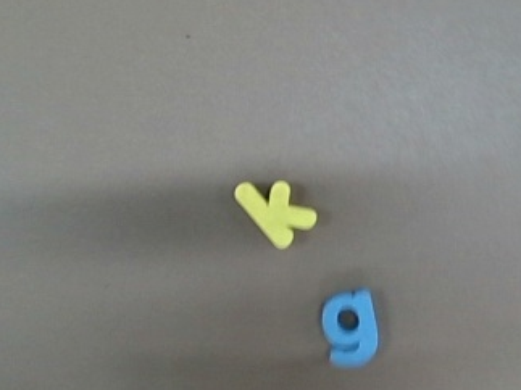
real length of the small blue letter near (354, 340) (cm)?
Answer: Approximately 3.5 cm.
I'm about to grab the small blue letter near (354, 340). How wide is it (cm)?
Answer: Something like 2.4 cm.
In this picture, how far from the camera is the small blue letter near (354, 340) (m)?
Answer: Maybe 0.280 m.
